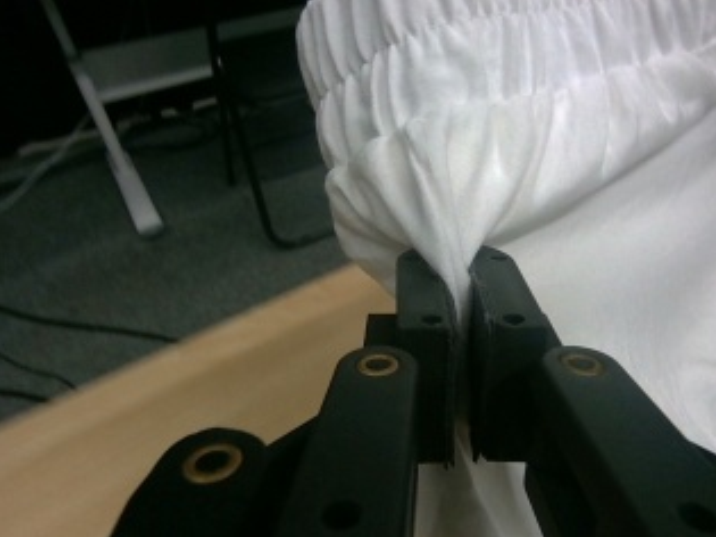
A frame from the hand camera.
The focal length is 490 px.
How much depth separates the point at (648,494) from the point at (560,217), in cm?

~9.2 cm

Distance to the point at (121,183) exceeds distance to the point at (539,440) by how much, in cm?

~159.8 cm

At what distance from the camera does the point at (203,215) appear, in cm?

~155.9 cm

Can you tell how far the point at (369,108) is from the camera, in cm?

~13.5 cm

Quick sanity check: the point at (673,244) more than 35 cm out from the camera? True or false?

false

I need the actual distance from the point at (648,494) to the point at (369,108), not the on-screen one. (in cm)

~11.4 cm

